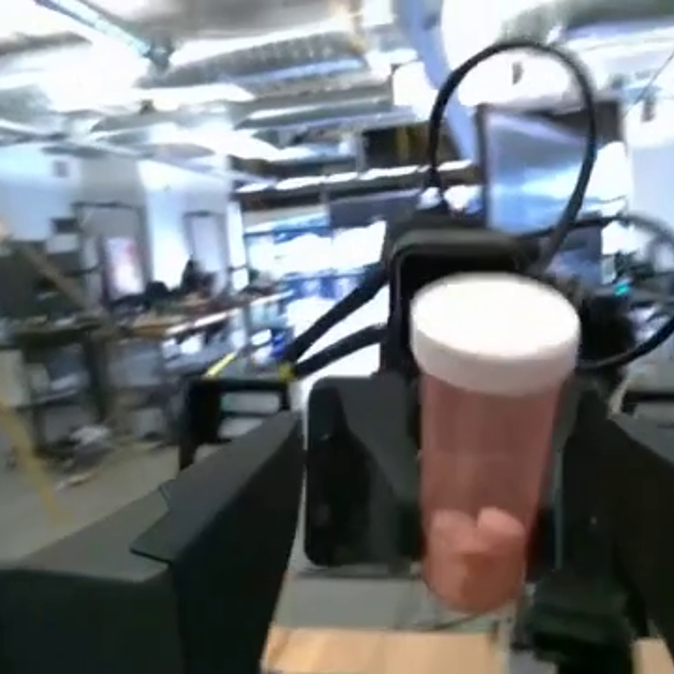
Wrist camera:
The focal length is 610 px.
**Question:** If the robot must leave behind whichever item appears nearer the top of the photo, which of the white cap at pixel (497, 336) or the pink bottle at pixel (472, 480) does it take?
**Answer:** The pink bottle

**Question:** Which vertical rule-of-thirds line is the white cap at pixel (497, 336) nearer to: right or left?
**Answer:** Right

**Question:** For a person standing where the camera is and facing the same way, which hand, right or left, is farther from the white cap at pixel (497, 336)?
**Answer:** Left

**Question:** To drag a selection box from the center of the white cap at pixel (497, 336) to the center of the pink bottle at pixel (472, 480) in top-origin pixel coordinates, would the y displacement be negative or positive?
**Answer:** Positive

**Question:** Hit the pink bottle at pixel (472, 480) sideways toward the farthest side edge of the frame. Which way is that, right or left?
**Answer:** Left

